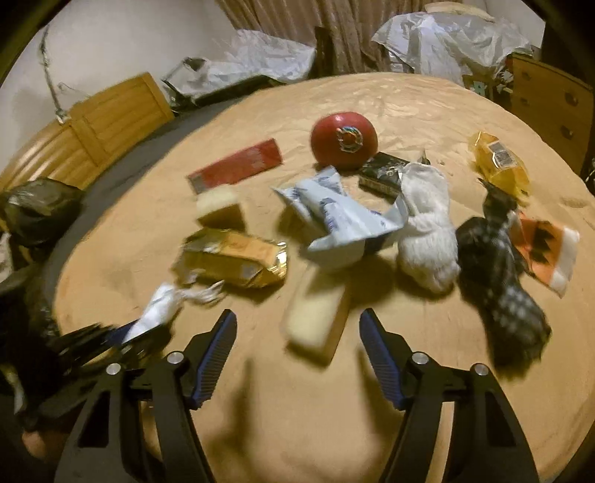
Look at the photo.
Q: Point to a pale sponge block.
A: <315, 316>
